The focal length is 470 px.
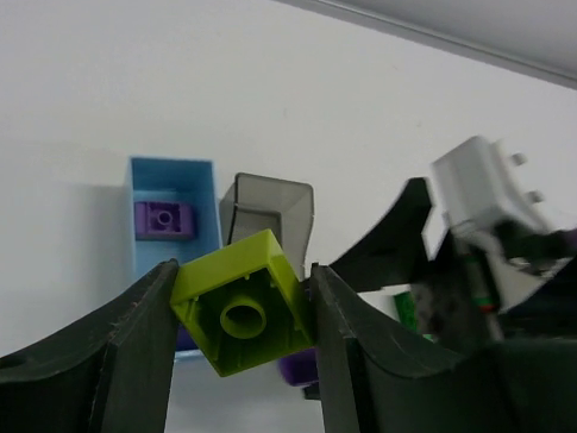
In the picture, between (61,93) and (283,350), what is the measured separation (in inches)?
16.29

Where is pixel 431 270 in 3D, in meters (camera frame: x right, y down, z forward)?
(0.087, 0.033, 0.288)

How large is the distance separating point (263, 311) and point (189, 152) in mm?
376

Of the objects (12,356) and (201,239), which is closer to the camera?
(12,356)

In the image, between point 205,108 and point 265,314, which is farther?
point 205,108

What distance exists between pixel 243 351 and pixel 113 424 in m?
0.067

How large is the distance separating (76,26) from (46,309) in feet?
0.989

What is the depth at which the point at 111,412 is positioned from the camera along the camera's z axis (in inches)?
3.19

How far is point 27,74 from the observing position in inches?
17.41

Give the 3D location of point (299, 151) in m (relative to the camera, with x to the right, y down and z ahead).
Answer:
(0.012, -0.076, 0.549)

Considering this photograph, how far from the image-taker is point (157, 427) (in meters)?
0.115

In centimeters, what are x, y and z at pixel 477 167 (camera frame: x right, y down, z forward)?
(7.6, -2.0, 19.2)

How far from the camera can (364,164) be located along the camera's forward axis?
22.99 inches

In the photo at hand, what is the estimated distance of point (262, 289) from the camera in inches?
5.58

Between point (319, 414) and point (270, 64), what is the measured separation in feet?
1.327

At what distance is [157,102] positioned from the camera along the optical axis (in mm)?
492

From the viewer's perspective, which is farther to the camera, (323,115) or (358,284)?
(323,115)

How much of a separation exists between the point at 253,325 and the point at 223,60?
0.468 metres

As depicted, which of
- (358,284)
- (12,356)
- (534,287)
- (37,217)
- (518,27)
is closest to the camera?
(12,356)

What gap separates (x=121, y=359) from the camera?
87mm

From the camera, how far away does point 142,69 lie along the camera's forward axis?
0.499m

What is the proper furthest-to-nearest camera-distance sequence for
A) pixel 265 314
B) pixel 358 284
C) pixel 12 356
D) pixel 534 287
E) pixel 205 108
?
pixel 205 108 → pixel 358 284 → pixel 534 287 → pixel 265 314 → pixel 12 356

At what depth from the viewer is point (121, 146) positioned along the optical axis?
457mm
